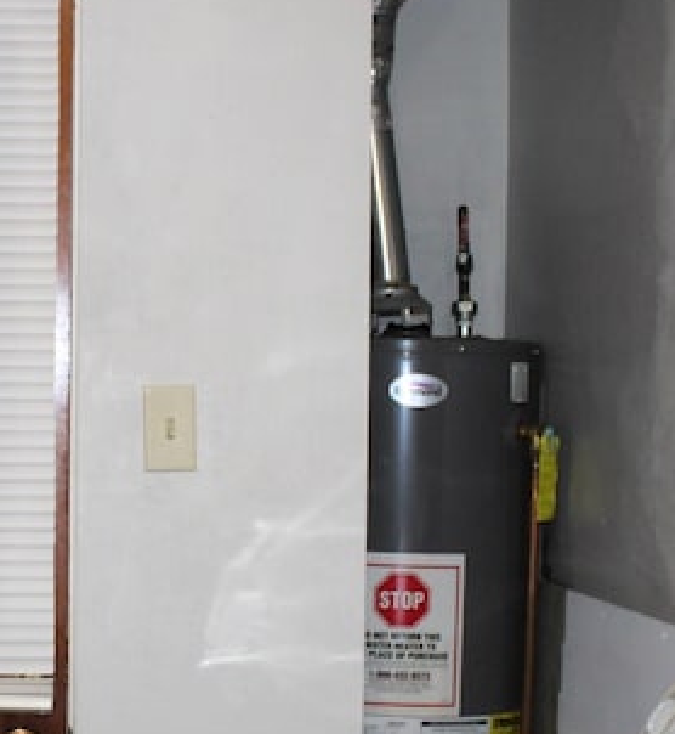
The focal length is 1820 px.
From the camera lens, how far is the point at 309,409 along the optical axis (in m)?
2.81

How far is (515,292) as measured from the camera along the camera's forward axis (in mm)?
3886

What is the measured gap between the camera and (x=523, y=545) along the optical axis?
344cm

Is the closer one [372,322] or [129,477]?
[129,477]

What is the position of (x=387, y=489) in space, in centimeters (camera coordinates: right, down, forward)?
(9, 22, 334)

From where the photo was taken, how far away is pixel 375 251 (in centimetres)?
356

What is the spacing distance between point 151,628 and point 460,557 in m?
0.76

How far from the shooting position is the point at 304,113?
9.28 feet

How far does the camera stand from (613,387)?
11.0 feet

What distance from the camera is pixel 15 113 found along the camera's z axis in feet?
9.13

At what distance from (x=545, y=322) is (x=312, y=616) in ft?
3.71

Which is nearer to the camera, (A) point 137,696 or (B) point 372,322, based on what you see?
(A) point 137,696

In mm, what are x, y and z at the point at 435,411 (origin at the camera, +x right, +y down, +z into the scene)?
(178, 83, 3358)

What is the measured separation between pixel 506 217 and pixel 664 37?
2.75ft

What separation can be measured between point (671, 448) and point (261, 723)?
2.76 ft

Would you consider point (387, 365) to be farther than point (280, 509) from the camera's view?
Yes

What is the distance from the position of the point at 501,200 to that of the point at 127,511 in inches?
57.8

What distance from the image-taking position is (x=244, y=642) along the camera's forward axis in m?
2.79

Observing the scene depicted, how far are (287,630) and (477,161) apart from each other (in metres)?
1.46

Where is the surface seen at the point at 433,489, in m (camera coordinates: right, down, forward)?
(0.17, 0.22, 3.34)

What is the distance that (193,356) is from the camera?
110 inches
